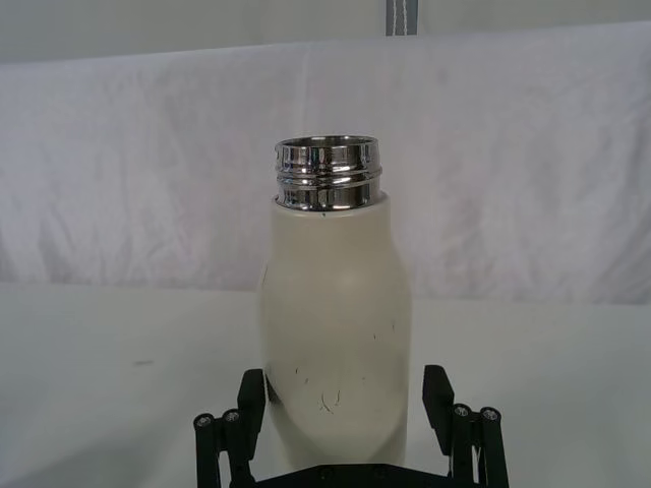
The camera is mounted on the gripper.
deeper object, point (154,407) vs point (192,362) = Point (192,362)
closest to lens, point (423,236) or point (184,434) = Point (184,434)
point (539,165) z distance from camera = 488 millimetres
